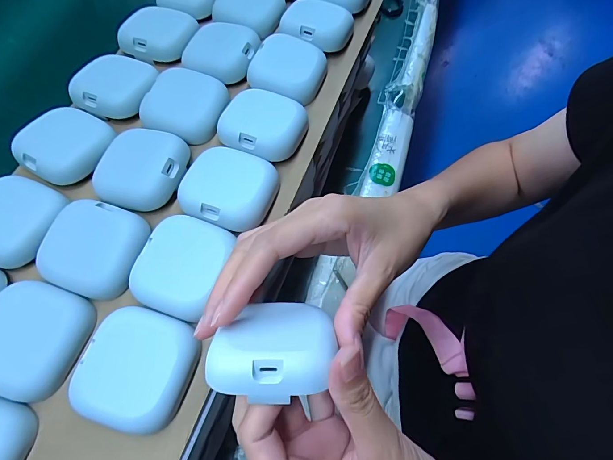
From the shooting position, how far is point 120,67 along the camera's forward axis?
31.0 cm

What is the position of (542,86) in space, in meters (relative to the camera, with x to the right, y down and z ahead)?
(1.091, -0.661, 1.611)

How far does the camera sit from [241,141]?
0.277 m

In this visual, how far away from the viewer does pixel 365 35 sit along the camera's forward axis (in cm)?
35.8

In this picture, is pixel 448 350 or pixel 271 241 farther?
pixel 448 350

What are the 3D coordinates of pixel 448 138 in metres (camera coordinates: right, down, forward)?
(0.644, -0.414, 1.573)

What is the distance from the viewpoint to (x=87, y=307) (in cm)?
23.4

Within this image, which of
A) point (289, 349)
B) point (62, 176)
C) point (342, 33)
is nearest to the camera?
point (289, 349)

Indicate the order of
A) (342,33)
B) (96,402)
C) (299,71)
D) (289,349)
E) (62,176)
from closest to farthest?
(289,349)
(96,402)
(62,176)
(299,71)
(342,33)

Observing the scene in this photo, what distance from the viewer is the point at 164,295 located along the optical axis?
22.5cm

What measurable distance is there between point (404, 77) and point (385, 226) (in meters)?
0.370

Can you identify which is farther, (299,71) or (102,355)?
(299,71)

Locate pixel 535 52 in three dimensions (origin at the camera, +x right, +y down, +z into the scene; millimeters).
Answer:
(1026, -792, 1559)

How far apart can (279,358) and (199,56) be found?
276 millimetres

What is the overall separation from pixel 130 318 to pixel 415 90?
45.3 cm

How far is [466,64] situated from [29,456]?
6.031 feet

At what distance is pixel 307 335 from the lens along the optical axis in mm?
181

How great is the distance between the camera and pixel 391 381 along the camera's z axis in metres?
0.463

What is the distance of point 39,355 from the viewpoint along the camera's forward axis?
0.709 feet

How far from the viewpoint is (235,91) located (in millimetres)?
320

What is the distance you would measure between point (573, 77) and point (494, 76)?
0.501 metres

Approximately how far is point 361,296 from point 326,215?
5.0cm

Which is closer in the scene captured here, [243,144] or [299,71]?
[243,144]
